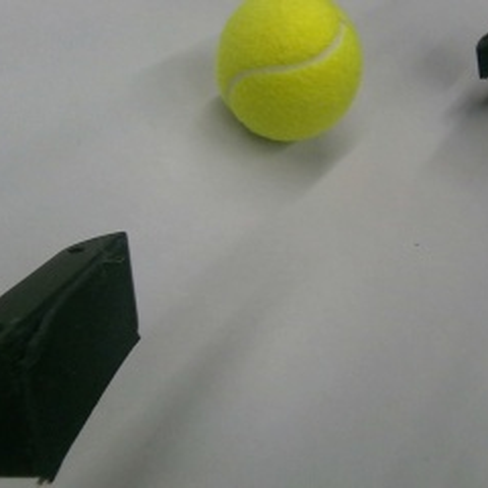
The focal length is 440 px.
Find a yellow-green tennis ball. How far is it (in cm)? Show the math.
Pixel: (289, 47)
Edges: (218, 70), (360, 70)
Size in the image = 360 - 218 = 142 px
Real size ≈ 6.1 cm
Distance from the camera = focal length × real size / size in the image = 440 × 6.1 / 142 = 18.9 cm
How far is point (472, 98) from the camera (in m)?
0.301
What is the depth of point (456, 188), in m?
0.252
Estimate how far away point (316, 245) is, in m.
0.202
